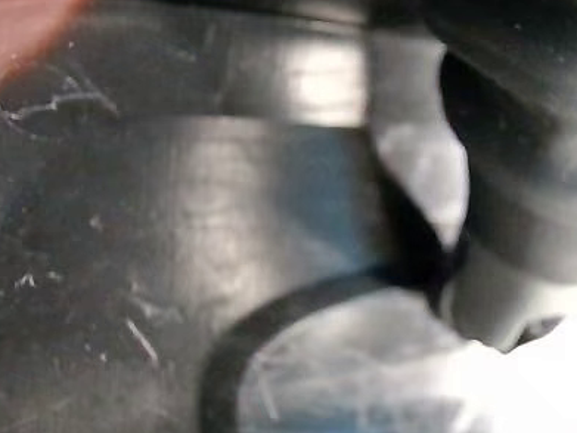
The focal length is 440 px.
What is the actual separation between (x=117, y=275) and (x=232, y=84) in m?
0.047

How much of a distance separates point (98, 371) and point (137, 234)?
31 mm

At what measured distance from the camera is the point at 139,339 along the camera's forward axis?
103mm

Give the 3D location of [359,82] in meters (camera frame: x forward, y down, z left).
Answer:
(0.097, -0.029, -0.016)

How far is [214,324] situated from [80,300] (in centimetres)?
2.8

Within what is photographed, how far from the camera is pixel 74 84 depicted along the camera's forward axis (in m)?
0.091

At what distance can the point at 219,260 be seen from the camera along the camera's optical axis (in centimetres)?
10.3

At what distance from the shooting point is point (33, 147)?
0.092 m

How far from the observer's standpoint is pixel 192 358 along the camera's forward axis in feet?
0.348

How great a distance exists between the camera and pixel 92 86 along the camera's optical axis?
0.091 m

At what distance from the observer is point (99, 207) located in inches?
3.79

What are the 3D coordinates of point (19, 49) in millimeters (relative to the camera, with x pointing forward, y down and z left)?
(87, -30, 48)

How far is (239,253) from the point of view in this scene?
103mm

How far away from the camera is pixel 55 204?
95mm

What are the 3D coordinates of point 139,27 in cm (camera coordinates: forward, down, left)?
(8.9, -3.6, 2.8)

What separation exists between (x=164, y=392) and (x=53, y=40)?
0.076 meters
